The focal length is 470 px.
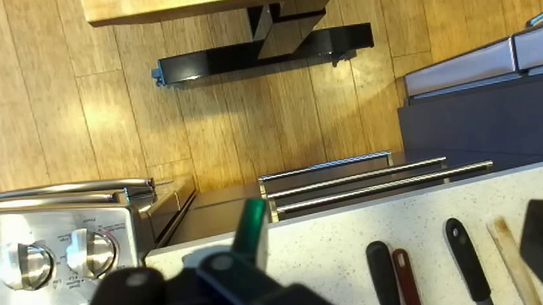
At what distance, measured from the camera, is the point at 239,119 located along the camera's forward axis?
1.560 metres

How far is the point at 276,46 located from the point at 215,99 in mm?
439

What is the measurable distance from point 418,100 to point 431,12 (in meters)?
0.348

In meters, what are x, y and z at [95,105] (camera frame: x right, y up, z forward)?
(-0.547, 0.146, 1.532)

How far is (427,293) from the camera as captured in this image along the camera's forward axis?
1.997 feet

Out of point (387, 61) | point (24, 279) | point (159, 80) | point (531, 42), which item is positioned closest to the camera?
point (24, 279)

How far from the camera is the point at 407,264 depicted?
59.8 cm

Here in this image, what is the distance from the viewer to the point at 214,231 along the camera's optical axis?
742 millimetres

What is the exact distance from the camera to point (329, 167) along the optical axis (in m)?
1.399

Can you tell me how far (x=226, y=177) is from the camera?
1.555 metres

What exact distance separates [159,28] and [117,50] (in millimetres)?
147

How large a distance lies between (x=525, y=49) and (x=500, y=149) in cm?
21.7

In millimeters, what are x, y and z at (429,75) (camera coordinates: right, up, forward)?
(468, 227, 1379)

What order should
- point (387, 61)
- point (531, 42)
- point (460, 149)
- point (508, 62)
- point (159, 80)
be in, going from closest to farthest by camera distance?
point (531, 42)
point (508, 62)
point (460, 149)
point (159, 80)
point (387, 61)

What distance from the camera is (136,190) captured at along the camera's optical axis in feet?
3.507

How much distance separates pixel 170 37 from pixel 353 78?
608 mm

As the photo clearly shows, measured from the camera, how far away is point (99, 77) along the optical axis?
1.532 metres

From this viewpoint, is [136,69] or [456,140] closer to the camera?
[456,140]

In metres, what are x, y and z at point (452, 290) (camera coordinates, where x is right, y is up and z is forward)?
(0.243, -0.185, 0.612)

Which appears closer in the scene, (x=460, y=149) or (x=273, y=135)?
(x=460, y=149)

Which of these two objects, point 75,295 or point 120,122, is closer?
point 75,295

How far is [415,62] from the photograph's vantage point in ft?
5.306

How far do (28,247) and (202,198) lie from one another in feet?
2.503
